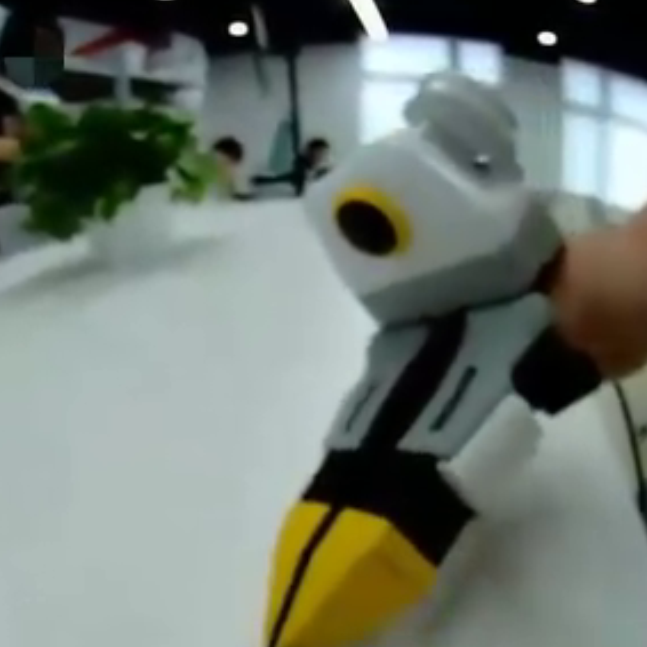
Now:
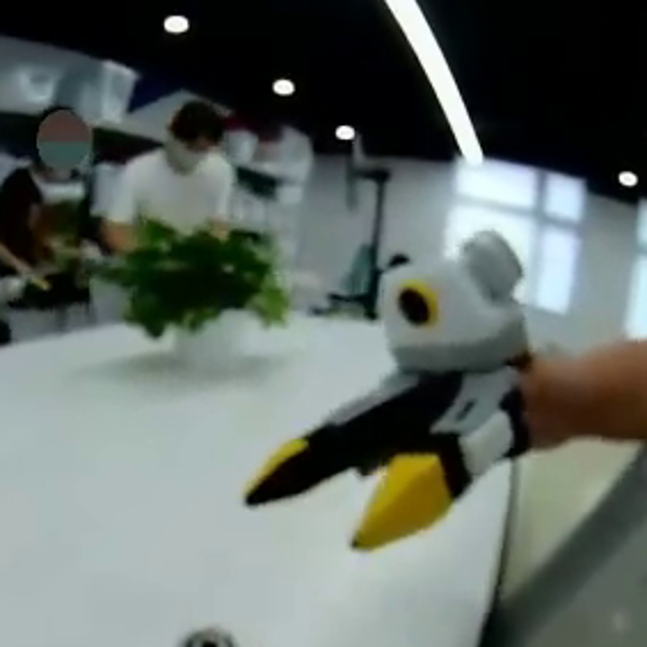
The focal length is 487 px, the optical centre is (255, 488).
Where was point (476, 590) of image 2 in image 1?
[607, 473]
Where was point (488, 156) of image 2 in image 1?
[393, 31]
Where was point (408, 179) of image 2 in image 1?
[313, 62]
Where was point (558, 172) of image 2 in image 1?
[471, 39]
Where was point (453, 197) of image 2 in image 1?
[363, 76]
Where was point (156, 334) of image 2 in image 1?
[68, 238]
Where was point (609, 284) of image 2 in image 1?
[539, 147]
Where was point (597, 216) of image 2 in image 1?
[518, 78]
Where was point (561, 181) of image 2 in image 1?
[474, 48]
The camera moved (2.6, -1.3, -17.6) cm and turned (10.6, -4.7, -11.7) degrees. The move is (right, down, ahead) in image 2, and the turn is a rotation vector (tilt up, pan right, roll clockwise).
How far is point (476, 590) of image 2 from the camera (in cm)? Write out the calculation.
Same point in image 1: (607, 473)
Lens distortion: too large to triangulate
Depth ≈ 38.3 cm
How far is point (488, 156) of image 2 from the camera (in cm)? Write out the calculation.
Same point in image 1: (393, 31)
Lens distortion: too large to triangulate
Depth ≈ 374.0 cm
